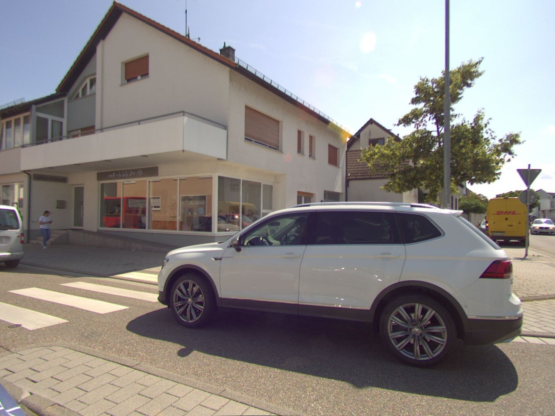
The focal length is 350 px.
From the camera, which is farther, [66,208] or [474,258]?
[66,208]

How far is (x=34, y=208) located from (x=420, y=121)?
1781 cm

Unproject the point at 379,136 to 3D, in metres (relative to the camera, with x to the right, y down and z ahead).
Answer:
(9.15, -6.27, 31.68)

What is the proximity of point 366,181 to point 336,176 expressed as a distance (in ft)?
7.83

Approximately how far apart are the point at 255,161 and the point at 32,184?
1165cm

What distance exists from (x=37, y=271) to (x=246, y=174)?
27.1 ft

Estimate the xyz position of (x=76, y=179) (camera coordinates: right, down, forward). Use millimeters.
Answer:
(-10624, -1454, 17744)

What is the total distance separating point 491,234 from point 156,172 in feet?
44.2

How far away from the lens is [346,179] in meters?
23.9

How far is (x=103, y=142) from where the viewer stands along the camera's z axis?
508 inches

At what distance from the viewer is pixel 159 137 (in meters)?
11.4

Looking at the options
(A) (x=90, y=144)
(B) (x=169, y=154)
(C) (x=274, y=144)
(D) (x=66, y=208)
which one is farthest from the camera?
(D) (x=66, y=208)

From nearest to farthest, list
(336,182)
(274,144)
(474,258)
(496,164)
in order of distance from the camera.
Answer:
1. (474,258)
2. (496,164)
3. (274,144)
4. (336,182)

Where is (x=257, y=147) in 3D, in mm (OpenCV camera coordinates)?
(-838, -2463, 14541)

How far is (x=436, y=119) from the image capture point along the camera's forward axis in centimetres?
894

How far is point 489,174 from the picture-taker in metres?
7.58

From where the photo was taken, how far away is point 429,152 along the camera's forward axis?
907cm

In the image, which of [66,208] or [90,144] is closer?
[90,144]

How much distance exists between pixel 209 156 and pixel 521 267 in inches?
413

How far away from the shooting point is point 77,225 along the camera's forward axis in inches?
737

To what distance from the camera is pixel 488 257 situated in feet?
11.2

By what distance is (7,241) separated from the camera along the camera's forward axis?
8.88m

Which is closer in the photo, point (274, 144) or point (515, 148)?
point (515, 148)
